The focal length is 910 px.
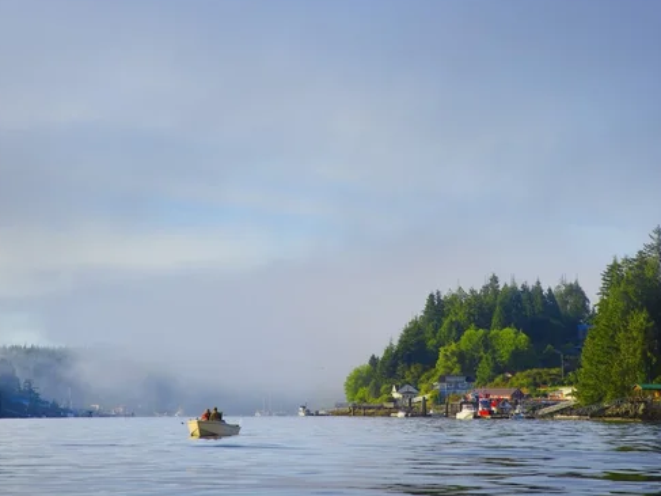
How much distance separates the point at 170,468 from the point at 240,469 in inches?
180

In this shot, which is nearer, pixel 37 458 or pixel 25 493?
pixel 25 493

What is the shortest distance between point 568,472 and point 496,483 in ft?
25.4

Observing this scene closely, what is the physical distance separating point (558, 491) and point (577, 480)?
218 inches

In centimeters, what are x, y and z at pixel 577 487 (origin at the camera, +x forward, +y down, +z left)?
(3744, 983, -1016)

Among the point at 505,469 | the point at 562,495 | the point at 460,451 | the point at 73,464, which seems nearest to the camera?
the point at 562,495

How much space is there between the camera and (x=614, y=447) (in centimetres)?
6984

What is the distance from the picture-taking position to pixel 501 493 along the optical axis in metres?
34.8

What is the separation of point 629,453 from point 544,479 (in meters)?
23.3

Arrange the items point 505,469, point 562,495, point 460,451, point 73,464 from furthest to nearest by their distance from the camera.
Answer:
point 460,451, point 73,464, point 505,469, point 562,495

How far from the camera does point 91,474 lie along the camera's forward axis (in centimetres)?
4681

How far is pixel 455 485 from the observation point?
38.6 m

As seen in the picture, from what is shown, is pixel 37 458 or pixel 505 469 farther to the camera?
pixel 37 458

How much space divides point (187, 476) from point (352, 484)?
9965 millimetres

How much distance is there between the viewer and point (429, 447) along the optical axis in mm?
76708

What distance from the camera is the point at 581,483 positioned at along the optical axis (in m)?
39.4

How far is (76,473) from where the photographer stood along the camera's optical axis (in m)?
48.1

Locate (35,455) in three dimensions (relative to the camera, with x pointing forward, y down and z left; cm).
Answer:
(6848, 1572, 2228)

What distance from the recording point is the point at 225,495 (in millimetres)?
35332

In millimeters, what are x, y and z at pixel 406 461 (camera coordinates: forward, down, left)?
(57436, 13474, -4802)

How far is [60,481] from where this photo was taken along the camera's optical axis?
42649mm

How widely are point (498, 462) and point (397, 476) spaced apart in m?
11.7
